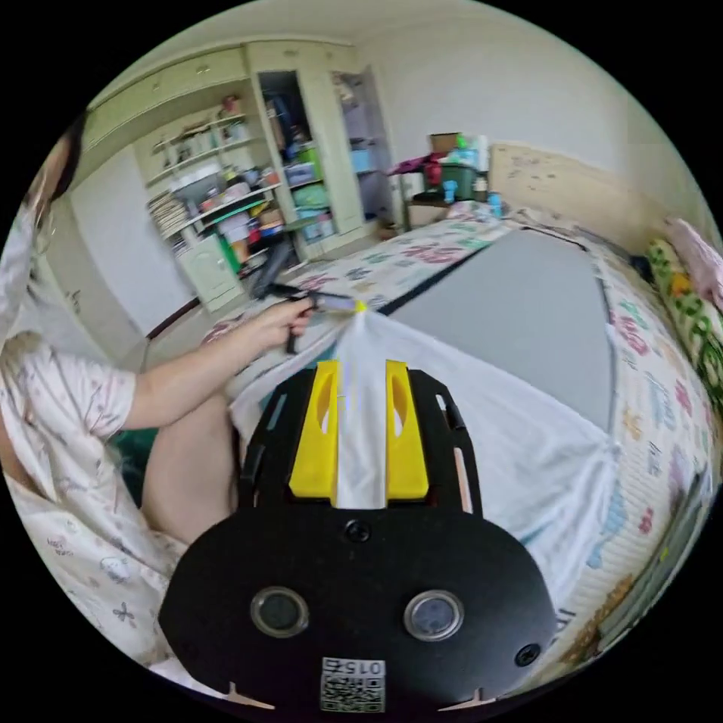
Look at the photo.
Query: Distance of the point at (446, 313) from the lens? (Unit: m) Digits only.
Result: 0.549
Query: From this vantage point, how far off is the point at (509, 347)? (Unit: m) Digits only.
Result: 0.428
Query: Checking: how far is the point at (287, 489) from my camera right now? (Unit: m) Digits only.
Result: 0.059
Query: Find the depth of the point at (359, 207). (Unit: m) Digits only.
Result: 2.921
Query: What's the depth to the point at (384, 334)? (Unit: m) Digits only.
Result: 0.528
